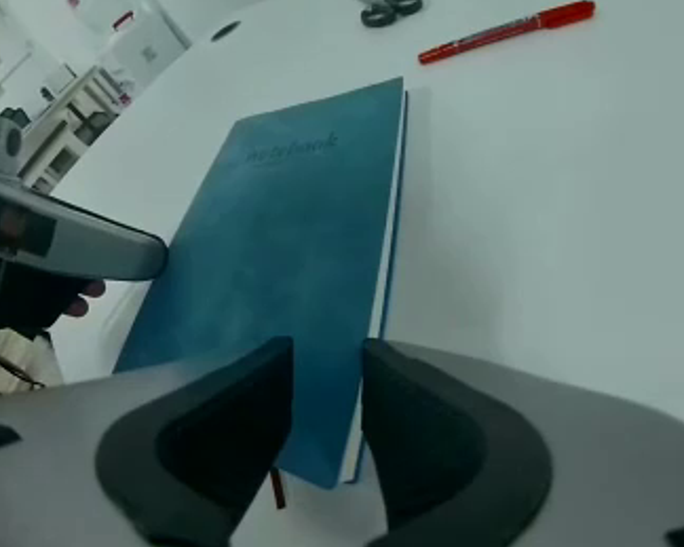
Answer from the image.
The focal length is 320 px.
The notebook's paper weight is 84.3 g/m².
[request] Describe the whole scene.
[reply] A blue-green notebook lies on a white table between the dark jaws of a gripper, with a red pen and black looped handles farther back. Another gripper-like device with a hand near it reaches in from the left. Shelves and other blurry items are visible in the background at the upper left.
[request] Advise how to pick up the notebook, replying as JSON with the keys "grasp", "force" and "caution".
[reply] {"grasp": "pinch both covers together at an edge", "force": "gentle but firm", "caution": "keep the covers closed so the pages do not fan open or bend"}
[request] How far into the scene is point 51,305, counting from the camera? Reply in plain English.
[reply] From the lens, point 51,305 is about 149 mm away.
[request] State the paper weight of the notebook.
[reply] The notebook's paper weight is 84.3 g/m².
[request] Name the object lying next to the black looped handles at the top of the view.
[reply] A red pen or marker.
